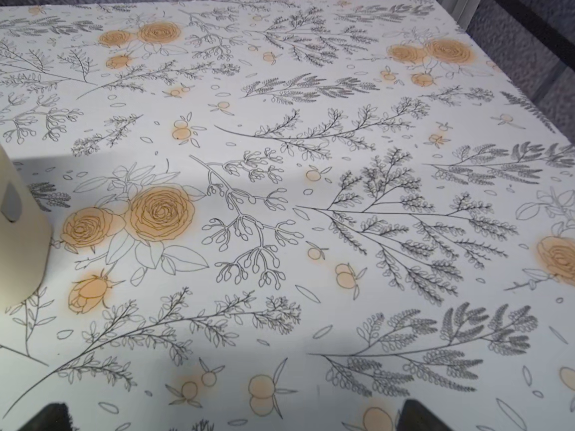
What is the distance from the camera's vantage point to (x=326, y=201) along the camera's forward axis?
208mm

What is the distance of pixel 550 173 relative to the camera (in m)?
0.25

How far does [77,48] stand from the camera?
27.8 cm

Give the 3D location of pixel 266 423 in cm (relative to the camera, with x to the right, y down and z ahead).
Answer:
(-0.9, 7.7, 13.1)

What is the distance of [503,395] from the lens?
0.16 metres

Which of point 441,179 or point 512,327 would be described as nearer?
point 512,327

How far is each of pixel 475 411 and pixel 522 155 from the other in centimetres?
17.4

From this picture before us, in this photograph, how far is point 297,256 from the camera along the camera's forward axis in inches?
7.12

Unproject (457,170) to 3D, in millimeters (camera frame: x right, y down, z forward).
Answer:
(105, -26, 240)

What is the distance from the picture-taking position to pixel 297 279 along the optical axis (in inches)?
6.79

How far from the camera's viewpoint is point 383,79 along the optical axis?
0.30 meters

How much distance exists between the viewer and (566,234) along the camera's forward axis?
0.22m

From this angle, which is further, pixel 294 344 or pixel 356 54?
pixel 356 54

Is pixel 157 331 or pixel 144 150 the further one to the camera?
pixel 144 150

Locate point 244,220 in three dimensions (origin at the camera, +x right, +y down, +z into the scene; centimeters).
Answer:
(-2.6, 0.3, 19.0)

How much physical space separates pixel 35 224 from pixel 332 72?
9.74 inches

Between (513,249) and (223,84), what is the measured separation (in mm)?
217

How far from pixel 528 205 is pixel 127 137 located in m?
0.25

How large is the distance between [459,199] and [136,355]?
20.0 cm

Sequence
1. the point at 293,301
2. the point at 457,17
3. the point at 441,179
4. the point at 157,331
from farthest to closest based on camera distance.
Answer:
the point at 457,17, the point at 441,179, the point at 293,301, the point at 157,331

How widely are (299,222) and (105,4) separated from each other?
1.066 ft

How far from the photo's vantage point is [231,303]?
0.16 meters

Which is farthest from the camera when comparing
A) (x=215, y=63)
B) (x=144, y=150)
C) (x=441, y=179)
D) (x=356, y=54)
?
(x=356, y=54)
